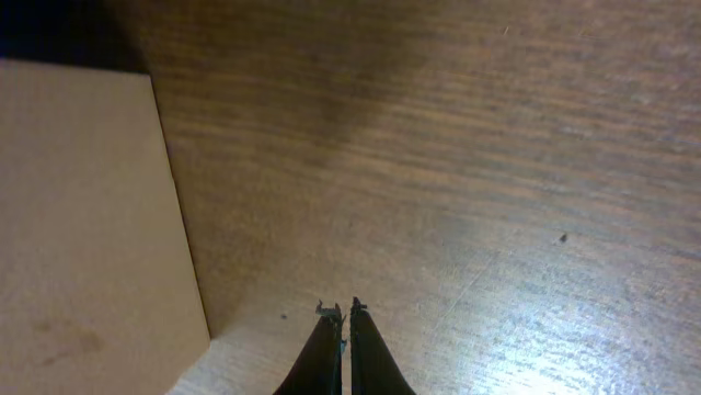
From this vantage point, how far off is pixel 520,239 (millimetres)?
~130 mm

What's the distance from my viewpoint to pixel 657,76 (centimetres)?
~10.6 cm

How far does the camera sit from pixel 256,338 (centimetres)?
~17.7 cm

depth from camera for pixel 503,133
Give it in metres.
~0.122 m

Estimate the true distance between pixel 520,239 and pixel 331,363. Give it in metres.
~0.094 m

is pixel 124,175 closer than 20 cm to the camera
yes

